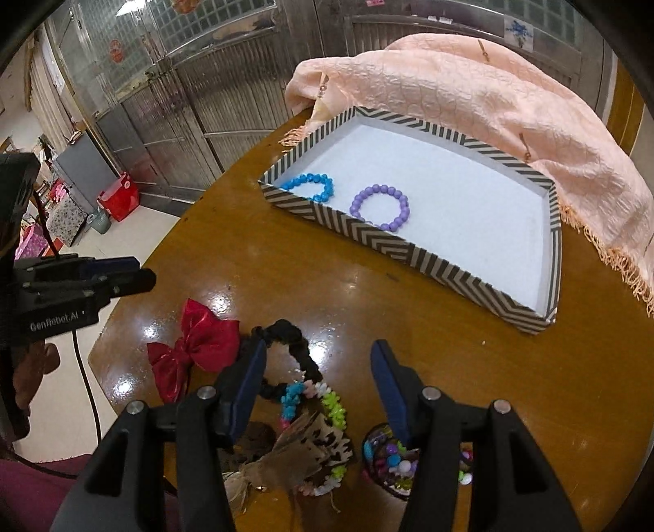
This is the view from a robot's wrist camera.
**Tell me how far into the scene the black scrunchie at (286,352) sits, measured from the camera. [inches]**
7.9 in

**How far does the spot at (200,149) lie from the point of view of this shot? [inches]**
45.4 in

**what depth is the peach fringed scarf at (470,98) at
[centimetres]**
23.9 cm

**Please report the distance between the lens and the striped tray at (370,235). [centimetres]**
21.8 cm

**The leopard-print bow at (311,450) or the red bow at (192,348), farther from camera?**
the red bow

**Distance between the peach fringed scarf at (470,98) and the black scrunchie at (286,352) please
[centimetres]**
40.8 cm

